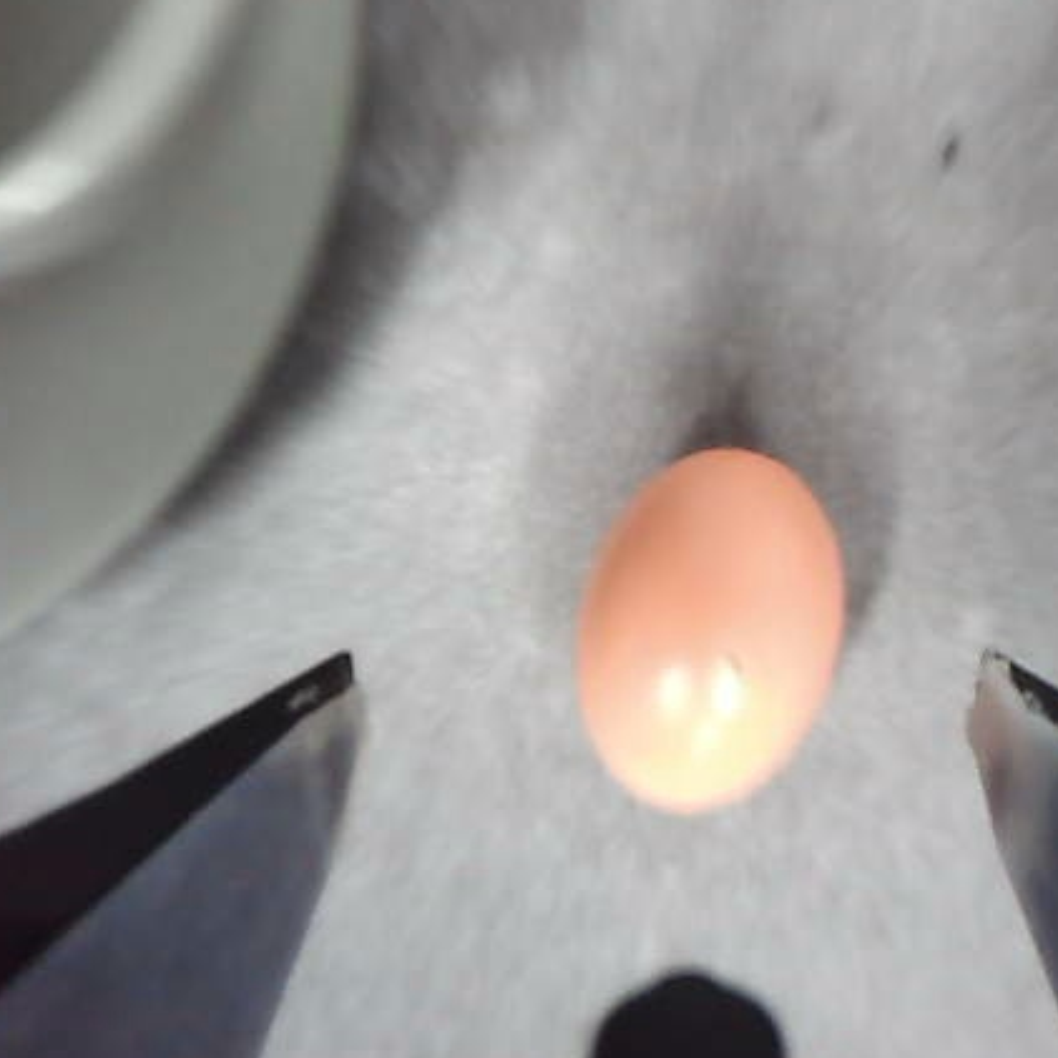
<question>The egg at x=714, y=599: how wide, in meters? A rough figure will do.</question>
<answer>Approx. 0.04 m</answer>
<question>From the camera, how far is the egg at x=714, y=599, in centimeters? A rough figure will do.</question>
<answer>Approx. 18 cm</answer>
